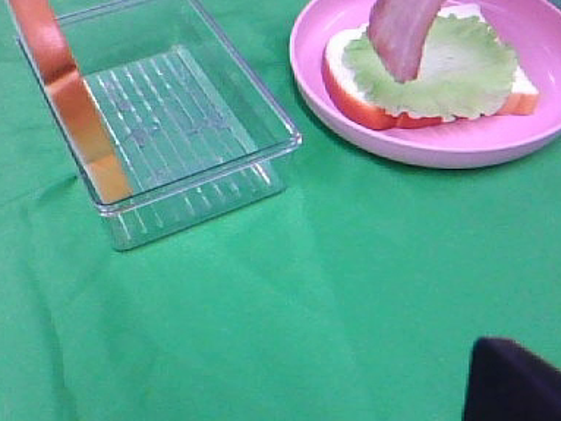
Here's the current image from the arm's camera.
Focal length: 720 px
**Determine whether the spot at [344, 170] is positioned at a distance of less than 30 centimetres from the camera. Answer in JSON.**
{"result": false}

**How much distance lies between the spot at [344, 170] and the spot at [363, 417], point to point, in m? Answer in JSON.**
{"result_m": 0.173}

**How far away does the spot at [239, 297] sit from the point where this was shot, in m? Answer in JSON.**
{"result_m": 0.422}

